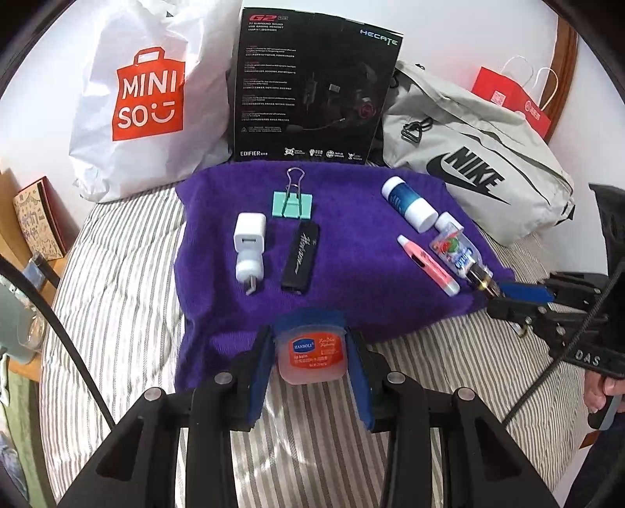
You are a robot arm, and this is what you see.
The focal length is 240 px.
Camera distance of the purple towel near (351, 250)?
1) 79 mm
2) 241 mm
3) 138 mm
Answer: 2)
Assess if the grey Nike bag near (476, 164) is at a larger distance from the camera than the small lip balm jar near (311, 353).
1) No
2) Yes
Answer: 2)
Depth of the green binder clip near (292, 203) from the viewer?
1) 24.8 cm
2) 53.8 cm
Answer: 1)
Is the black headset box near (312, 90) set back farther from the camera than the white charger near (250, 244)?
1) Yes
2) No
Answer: 1)
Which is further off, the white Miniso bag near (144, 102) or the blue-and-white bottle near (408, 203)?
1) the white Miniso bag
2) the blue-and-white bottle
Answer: 2)
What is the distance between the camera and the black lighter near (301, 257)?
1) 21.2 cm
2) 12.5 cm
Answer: 1)
